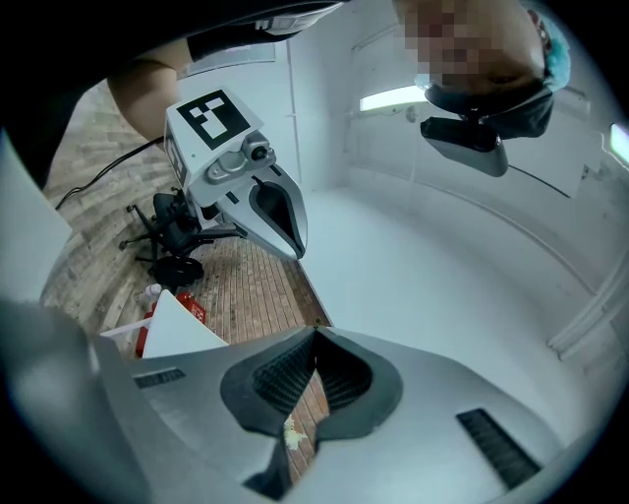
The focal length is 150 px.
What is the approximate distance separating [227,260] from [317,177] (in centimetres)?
214.2

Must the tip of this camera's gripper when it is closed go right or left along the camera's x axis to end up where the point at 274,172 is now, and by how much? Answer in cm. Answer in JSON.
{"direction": "left", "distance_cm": 4.3}

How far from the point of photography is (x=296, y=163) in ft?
7.783

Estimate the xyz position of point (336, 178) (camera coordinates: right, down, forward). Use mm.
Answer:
(400, -1460, 2784)

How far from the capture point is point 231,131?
0.107 m

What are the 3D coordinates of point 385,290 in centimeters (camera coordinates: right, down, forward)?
(46.7, 26.4, 93.5)

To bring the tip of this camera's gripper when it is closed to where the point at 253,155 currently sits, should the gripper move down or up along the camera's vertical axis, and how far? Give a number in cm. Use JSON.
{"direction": "up", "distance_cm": 14.9}

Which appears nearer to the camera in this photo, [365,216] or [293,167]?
[365,216]

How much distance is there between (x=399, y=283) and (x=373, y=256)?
32.1 cm

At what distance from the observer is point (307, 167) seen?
97.63 inches

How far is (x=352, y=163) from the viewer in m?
2.573

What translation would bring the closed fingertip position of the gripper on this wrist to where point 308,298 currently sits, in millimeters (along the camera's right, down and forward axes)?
(-57, 305, 995)

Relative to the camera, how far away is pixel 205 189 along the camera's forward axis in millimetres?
115

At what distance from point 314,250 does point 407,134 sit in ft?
6.155

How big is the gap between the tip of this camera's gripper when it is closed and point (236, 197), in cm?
13.2

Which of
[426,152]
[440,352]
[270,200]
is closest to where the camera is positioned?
[270,200]

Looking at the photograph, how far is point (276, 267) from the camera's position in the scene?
1.390 m

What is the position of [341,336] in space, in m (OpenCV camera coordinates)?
(0.016, 0.055, 0.088)

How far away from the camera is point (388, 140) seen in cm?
170.0

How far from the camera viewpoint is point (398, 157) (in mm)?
1681

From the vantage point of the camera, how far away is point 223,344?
28.25 inches

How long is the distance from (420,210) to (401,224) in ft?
1.284

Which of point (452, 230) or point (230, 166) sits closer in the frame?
point (230, 166)

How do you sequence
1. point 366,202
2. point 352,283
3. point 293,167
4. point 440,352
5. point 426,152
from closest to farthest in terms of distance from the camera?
point 440,352 < point 352,283 < point 426,152 < point 366,202 < point 293,167

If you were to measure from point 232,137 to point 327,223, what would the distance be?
5.327 ft

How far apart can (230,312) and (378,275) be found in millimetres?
1164

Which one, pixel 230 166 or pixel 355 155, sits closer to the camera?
pixel 230 166
